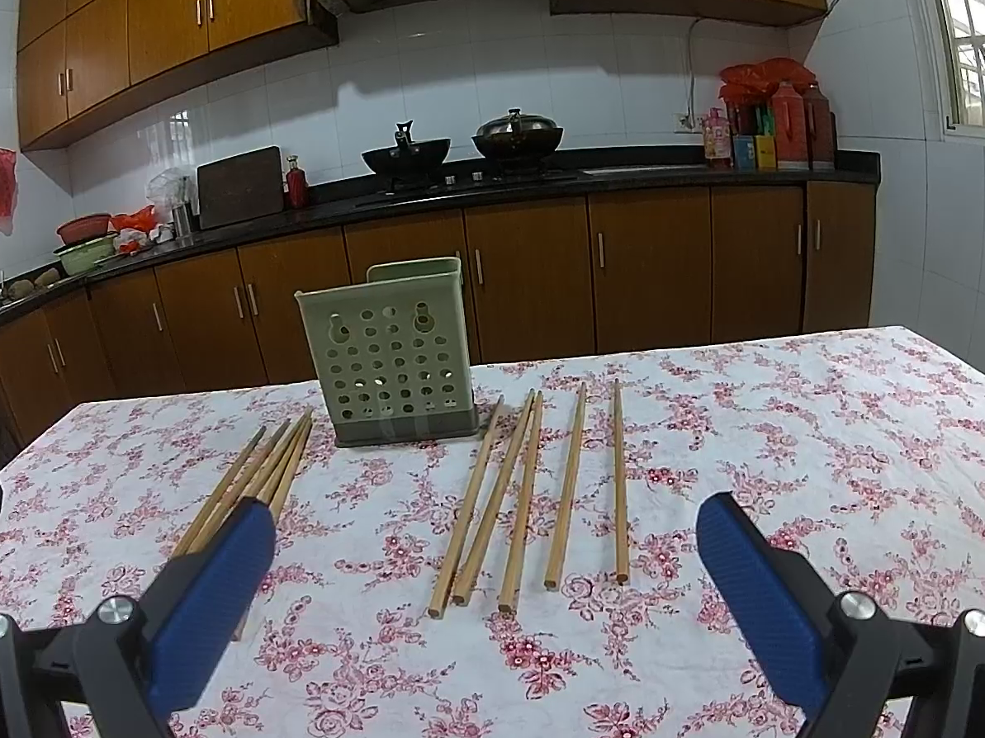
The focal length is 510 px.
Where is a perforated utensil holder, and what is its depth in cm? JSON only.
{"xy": [387, 342], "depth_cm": 40.0}
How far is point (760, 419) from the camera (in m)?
0.396
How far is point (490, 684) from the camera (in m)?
0.208
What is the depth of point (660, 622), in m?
0.229
